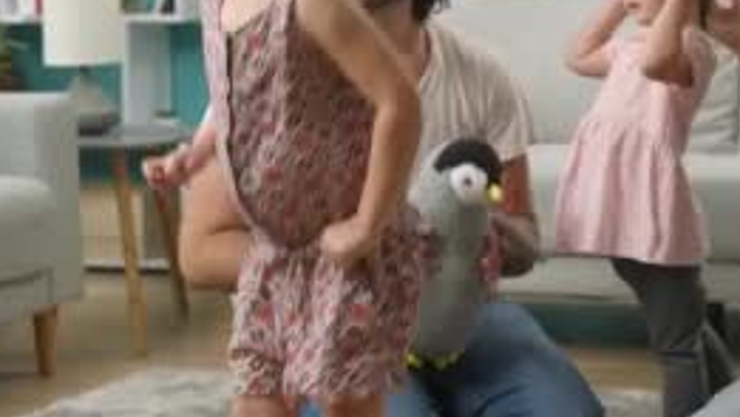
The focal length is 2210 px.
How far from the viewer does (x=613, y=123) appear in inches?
136

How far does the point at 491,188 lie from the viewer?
2.94 metres

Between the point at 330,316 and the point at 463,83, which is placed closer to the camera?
the point at 330,316

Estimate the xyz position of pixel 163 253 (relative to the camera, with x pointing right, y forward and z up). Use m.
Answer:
(-0.52, 5.62, -0.11)

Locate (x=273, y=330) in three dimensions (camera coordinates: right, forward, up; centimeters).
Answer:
(-10, 239, -13)

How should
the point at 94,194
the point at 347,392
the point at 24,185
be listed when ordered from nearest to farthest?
1. the point at 347,392
2. the point at 24,185
3. the point at 94,194

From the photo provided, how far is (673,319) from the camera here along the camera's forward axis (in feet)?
11.1

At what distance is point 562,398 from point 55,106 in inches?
62.1

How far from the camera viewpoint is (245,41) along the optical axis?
230 centimetres

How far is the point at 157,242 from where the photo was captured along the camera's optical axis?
18.4 ft

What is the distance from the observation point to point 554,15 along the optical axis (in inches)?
200

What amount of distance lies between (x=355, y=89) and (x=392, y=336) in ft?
0.87

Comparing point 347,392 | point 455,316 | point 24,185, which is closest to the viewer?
point 347,392

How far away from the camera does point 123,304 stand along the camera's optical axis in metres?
5.34

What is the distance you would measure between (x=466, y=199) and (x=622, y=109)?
1.83 ft

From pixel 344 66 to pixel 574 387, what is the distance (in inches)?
49.6

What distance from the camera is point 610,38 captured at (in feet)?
13.1

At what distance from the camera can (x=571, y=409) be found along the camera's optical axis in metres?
3.32

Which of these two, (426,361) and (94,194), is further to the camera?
(94,194)

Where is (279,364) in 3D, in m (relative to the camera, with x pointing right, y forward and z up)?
(-0.10, 2.40, -0.17)

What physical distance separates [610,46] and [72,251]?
1385 millimetres

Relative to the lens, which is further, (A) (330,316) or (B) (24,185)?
(B) (24,185)

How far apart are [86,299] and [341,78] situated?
3.23 meters
